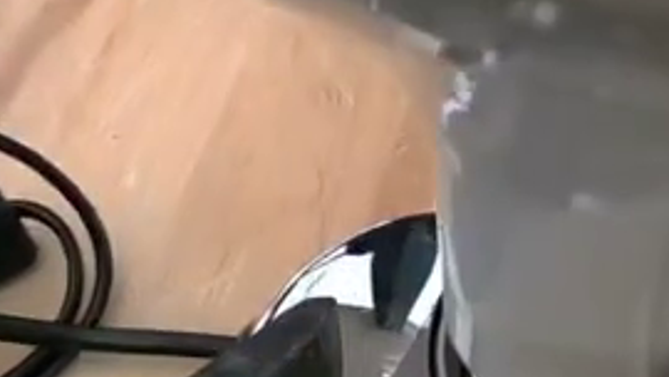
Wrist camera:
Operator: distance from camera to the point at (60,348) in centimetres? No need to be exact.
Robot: approx. 18 centimetres
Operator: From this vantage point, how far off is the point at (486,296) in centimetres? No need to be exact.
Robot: approx. 8 centimetres
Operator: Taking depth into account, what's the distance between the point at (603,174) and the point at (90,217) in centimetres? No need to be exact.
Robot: approx. 15 centimetres
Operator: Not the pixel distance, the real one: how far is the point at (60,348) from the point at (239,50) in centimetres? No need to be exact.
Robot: approx. 8 centimetres
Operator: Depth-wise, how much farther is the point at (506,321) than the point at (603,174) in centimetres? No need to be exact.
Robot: approx. 2 centimetres
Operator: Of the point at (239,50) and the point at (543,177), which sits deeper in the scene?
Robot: the point at (239,50)
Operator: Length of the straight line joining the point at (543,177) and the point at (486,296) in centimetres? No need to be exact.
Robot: approx. 2 centimetres
